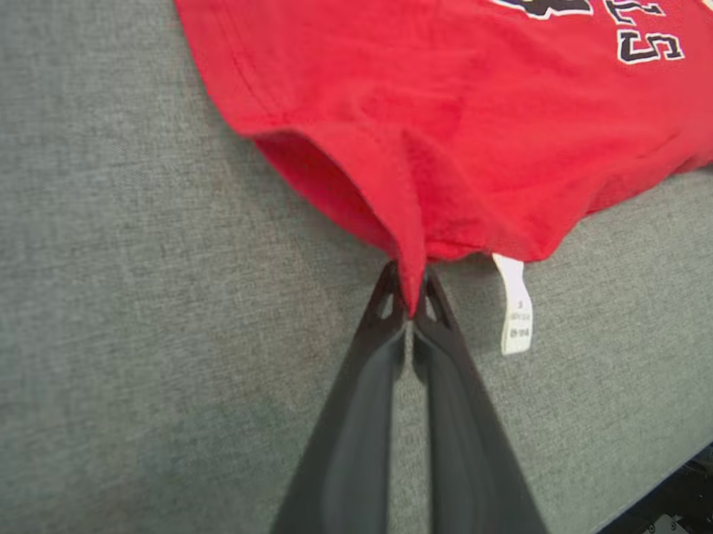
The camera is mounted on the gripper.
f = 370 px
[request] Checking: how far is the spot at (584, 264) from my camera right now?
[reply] The z-distance from the camera to the spot at (584, 264) is 14.6 cm.
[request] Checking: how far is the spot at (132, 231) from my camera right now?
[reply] The z-distance from the camera to the spot at (132, 231) is 11.2 cm.
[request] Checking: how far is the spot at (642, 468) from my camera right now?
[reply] The z-distance from the camera to the spot at (642, 468) is 14.6 cm.
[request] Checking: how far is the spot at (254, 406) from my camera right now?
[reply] The z-distance from the camera to the spot at (254, 406) is 11.0 cm.
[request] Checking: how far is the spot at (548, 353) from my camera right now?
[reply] The z-distance from the camera to the spot at (548, 353) is 13.6 cm.
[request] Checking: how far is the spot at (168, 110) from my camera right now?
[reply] The z-distance from the camera to the spot at (168, 110) is 12.2 cm.
